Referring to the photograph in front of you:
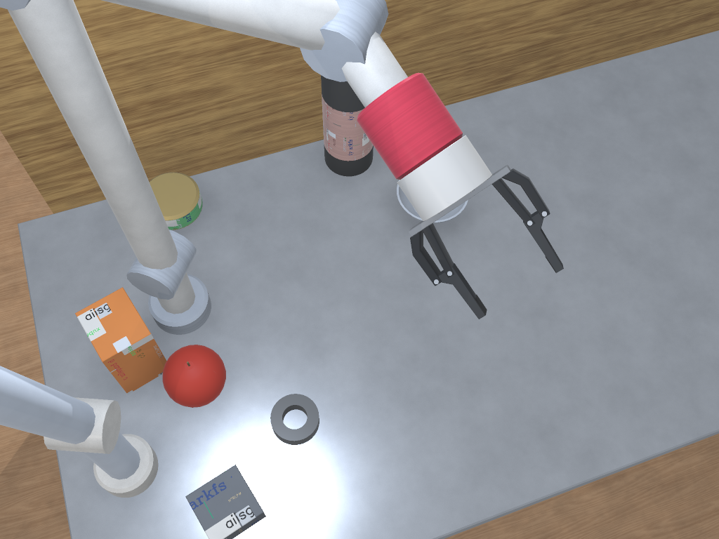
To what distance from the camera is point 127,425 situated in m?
0.969

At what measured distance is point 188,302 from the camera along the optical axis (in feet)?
3.277

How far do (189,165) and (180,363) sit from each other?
2.092 ft

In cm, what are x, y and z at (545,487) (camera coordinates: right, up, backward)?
(23.2, -27.3, -93.8)

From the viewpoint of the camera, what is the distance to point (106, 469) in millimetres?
860

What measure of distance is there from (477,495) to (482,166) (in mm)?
457

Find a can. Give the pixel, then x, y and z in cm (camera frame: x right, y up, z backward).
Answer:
[177, 198], at (-26.6, 10.3, -109.4)

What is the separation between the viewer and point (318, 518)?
916 millimetres

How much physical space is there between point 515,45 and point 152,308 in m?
0.921

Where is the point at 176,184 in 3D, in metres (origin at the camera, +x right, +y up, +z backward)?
(-0.270, 0.126, -1.107)

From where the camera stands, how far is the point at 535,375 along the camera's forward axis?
39.72 inches

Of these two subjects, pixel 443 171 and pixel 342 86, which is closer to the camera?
pixel 443 171

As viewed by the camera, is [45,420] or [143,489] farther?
[143,489]

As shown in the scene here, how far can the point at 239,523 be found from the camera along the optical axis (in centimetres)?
88.4

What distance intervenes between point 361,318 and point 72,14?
582mm

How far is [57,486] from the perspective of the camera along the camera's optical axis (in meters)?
1.679

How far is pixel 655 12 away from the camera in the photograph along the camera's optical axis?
1.573m
